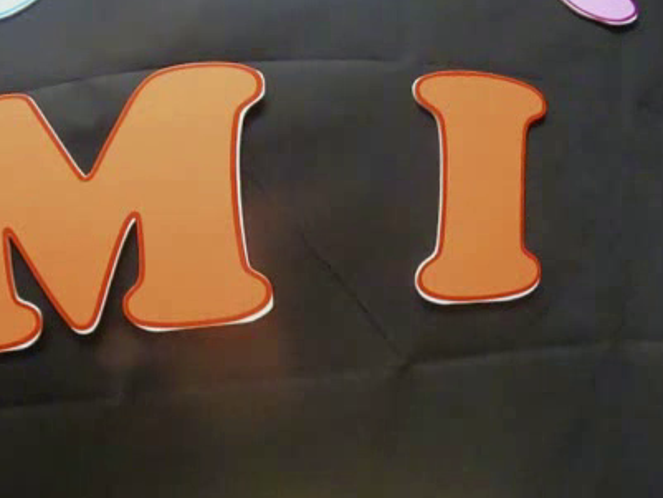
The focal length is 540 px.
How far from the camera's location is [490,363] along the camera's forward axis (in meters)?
0.488

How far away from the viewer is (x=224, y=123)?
44.0 centimetres

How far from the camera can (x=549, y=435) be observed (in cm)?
50.4

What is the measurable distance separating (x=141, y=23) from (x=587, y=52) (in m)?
0.439

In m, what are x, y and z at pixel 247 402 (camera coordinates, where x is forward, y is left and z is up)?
(0.450, 0.077, -0.153)

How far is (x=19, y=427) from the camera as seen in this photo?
1.351ft

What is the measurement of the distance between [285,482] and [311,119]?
0.380m

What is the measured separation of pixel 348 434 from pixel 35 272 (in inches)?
13.15

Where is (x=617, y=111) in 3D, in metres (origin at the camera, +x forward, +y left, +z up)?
(0.505, -0.298, 0.191)

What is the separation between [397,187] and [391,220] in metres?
0.034

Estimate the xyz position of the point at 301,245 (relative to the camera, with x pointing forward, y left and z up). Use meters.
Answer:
(0.455, 0.025, 0.004)

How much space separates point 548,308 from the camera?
496 millimetres

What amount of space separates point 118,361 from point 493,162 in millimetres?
394

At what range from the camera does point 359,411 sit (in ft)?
1.538

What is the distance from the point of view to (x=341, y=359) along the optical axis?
18.27 inches

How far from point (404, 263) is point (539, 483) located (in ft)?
1.071

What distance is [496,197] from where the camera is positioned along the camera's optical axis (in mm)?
482

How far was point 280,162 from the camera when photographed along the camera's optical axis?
0.450 meters
